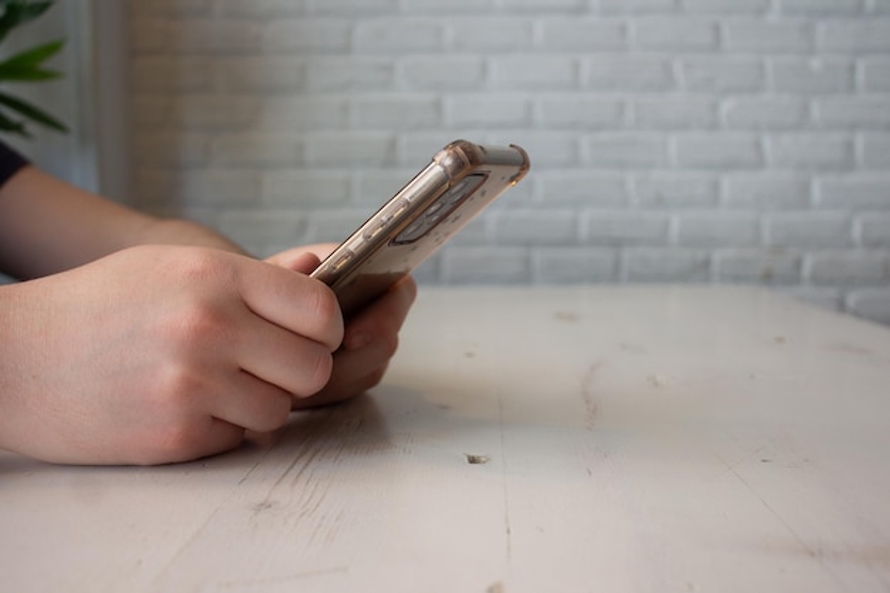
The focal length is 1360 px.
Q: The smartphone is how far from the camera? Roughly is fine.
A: Approx. 23 in.
